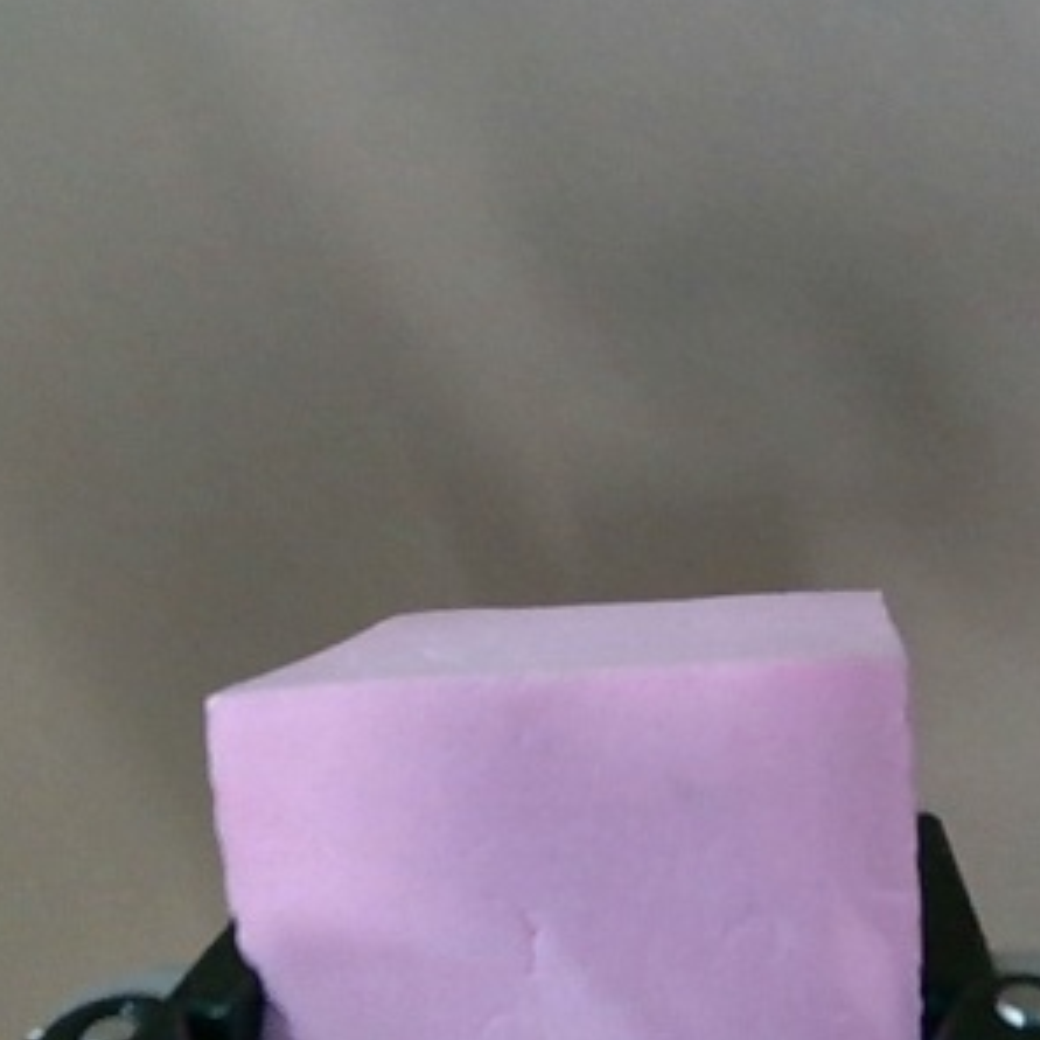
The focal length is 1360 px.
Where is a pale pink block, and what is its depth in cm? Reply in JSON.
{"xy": [576, 898], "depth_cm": 11.0}
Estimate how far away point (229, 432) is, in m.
0.306
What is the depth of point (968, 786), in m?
0.250
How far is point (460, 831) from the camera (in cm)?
11.2
